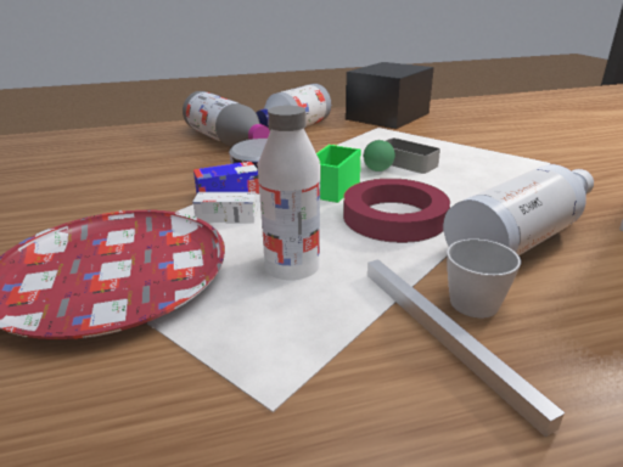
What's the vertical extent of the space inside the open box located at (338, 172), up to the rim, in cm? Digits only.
4
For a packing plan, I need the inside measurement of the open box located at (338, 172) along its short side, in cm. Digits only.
4
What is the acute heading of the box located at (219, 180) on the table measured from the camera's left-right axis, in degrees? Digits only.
21
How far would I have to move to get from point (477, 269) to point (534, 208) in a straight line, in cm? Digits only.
8
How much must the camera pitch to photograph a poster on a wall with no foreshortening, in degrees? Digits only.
29
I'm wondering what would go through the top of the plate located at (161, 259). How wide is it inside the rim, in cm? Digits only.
20
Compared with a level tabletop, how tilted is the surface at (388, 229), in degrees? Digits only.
90
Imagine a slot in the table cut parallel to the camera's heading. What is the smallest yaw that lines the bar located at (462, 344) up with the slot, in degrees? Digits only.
26
